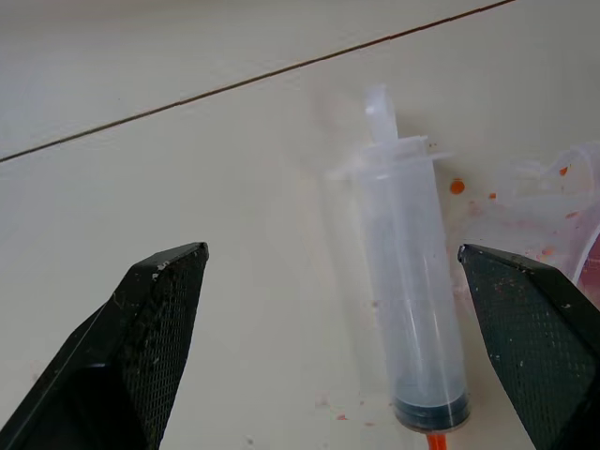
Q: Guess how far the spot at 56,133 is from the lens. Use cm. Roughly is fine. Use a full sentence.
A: The estimated depth of the spot at 56,133 from the camera is 17 cm.
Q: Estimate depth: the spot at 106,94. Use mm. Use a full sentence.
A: Relative to the camera, the spot at 106,94 sits at a depth of 172 mm.
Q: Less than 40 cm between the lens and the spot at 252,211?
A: yep
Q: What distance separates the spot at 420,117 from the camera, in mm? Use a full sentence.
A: Seen from the camera, the spot at 420,117 lies at a depth of 189 mm.
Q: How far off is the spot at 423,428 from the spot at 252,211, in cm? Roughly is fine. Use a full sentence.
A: The direct distance between the spot at 252,211 and the spot at 423,428 works out to 14 cm.
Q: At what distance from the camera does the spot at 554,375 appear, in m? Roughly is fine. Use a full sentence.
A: The estimated depth of the spot at 554,375 from the camera is 0.07 m.
